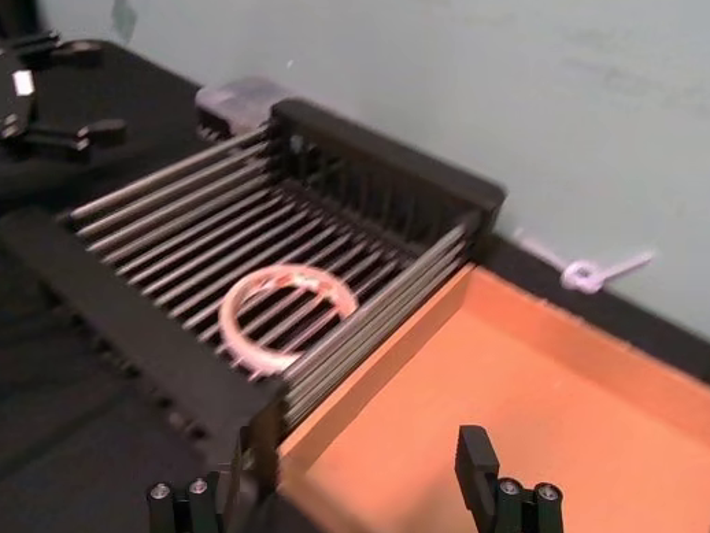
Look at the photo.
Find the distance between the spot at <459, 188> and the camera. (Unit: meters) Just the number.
0.380

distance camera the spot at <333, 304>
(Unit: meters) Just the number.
0.400

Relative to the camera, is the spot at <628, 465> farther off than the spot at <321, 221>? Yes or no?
no

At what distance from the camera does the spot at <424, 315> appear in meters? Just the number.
0.350

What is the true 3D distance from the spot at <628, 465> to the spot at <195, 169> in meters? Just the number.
0.362

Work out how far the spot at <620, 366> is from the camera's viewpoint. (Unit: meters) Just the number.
0.349

